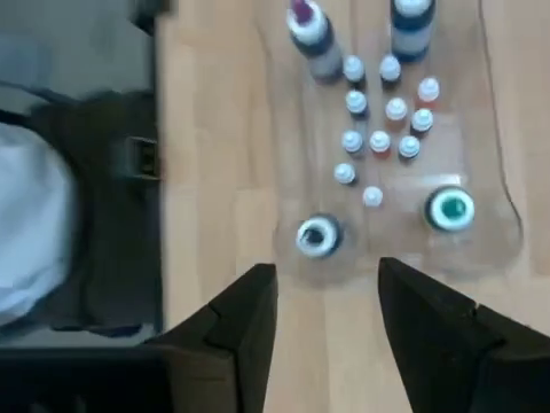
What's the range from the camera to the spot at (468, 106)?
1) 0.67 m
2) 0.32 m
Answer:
2
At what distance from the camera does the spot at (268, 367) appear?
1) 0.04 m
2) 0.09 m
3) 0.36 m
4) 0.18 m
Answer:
2
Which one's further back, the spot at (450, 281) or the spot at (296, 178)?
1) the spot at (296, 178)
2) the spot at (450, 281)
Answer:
1
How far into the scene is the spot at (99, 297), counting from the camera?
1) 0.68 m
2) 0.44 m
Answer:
2
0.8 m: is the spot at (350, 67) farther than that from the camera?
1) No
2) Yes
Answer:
1
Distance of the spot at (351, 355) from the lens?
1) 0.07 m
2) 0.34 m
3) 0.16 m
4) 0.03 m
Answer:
2
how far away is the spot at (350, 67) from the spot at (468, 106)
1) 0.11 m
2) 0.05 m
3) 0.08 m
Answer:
1
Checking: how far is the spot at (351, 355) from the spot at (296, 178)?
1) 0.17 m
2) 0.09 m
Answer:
1
